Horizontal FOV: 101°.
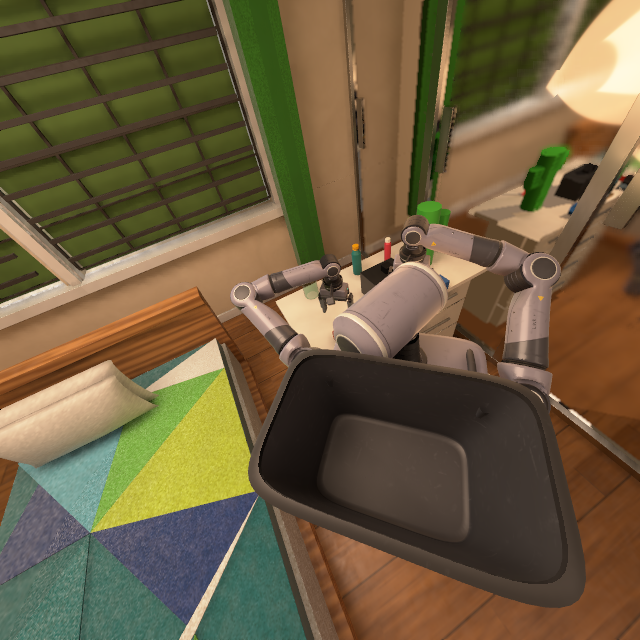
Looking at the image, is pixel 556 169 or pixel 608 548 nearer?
pixel 556 169

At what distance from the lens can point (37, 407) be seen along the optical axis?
1.050 metres

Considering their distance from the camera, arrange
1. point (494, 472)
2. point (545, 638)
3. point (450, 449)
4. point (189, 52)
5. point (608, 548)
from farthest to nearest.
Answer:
point (189, 52), point (608, 548), point (545, 638), point (450, 449), point (494, 472)

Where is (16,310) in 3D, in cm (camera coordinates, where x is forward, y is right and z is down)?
(168.0, -195.1, -6.1)

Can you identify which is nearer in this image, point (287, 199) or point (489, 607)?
point (489, 607)

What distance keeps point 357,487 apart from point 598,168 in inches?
51.03

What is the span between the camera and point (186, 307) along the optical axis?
1.403m

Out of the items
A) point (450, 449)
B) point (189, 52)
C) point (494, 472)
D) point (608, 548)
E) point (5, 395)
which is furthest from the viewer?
point (189, 52)

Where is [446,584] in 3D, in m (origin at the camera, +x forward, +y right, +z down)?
(1.150, 0.557, 1.164)

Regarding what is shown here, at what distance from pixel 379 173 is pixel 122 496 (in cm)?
240.8

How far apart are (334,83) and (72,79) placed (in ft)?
4.838

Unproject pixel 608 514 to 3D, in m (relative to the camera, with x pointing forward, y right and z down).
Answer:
(1.208, 1.333, 0.899)

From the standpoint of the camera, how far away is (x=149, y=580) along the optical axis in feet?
2.891

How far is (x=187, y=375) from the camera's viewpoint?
4.709ft

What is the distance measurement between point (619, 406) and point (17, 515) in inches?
106.63

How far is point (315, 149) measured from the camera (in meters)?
1.974

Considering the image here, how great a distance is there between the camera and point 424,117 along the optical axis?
143.6 cm

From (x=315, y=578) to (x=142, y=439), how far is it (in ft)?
3.155

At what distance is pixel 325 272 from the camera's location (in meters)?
0.827

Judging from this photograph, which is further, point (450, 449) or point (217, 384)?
point (217, 384)

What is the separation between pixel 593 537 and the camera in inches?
45.97

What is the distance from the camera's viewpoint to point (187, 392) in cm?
136.1

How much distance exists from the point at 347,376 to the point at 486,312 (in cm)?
154.7
